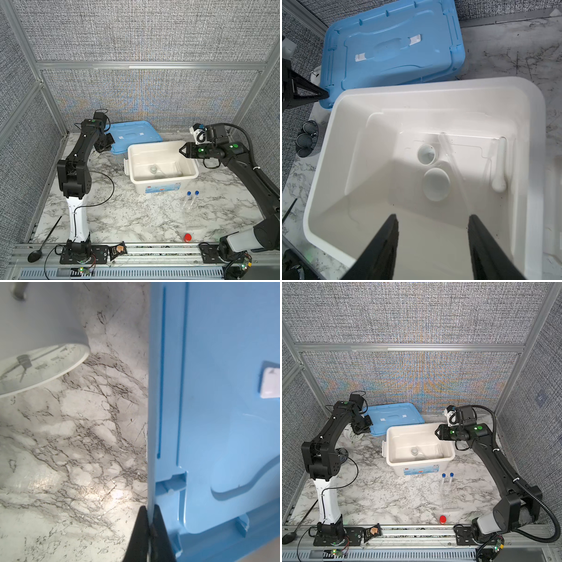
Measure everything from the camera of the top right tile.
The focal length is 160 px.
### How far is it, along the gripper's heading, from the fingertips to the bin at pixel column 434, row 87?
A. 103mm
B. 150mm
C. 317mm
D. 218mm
B.

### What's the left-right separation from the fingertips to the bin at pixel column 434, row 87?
Right by 4mm

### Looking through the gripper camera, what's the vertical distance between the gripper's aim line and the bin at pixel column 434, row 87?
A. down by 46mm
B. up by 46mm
B.

